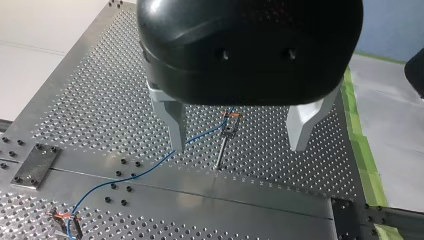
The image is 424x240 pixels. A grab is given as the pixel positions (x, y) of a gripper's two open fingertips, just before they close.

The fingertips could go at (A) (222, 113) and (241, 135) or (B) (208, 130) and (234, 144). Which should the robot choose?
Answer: A

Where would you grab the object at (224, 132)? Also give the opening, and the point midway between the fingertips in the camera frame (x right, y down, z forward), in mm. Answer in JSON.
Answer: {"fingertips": [[216, 123], [242, 130]], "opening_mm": 51, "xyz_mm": [27, -5, 574]}

